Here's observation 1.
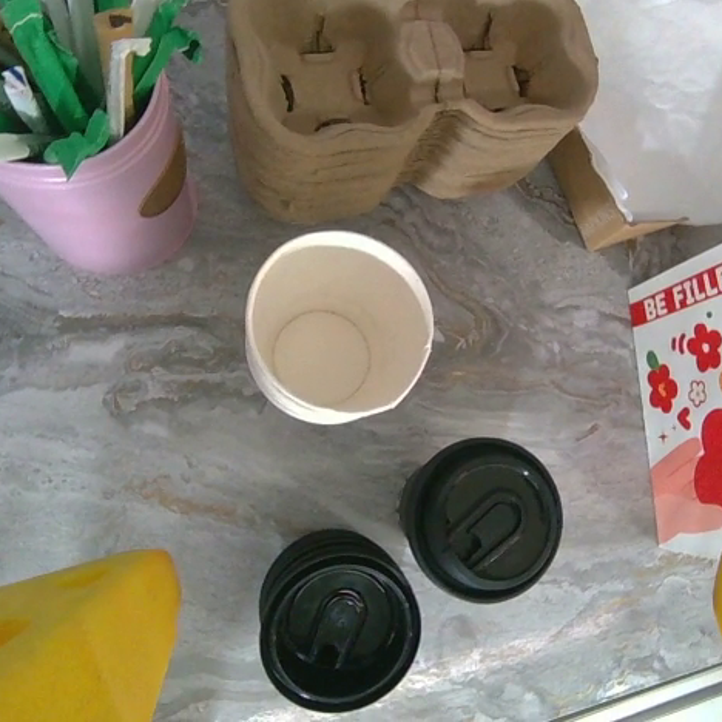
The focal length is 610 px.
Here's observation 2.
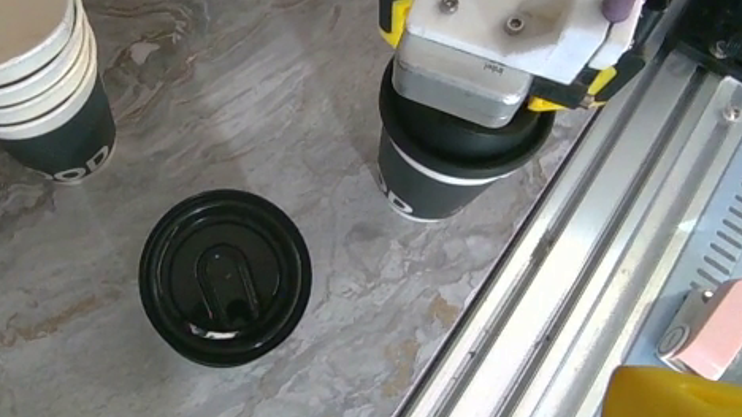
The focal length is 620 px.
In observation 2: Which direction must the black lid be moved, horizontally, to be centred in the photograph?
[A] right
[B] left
A
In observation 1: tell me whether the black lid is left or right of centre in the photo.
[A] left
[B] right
B
